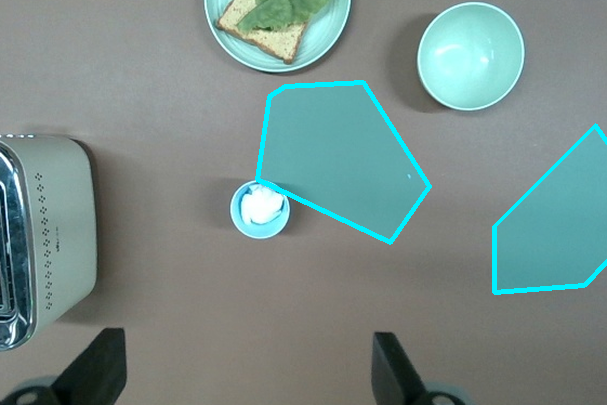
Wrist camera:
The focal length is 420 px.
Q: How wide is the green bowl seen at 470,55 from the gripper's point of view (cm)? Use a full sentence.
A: The real-world width of the green bowl seen at 470,55 is close to 13.5 cm.
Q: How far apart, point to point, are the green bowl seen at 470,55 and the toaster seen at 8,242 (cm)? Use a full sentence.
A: The distance of the green bowl seen at 470,55 from the toaster seen at 8,242 is about 63.2 cm.
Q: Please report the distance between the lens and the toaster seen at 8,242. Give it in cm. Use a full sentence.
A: The toaster seen at 8,242 is at a depth of 46.9 cm.
